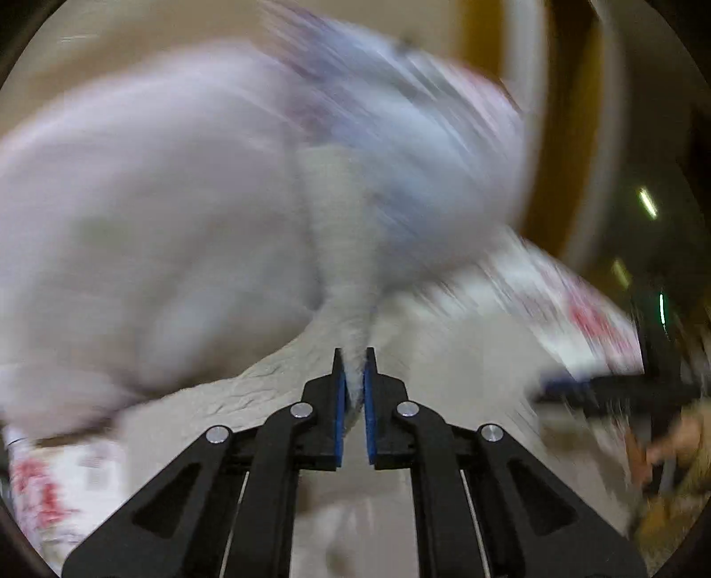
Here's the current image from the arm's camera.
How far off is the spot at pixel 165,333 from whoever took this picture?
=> Around 0.227 m.
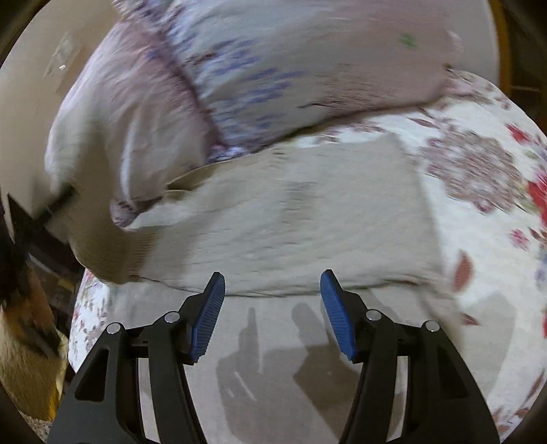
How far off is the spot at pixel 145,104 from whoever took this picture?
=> Around 0.249 m.
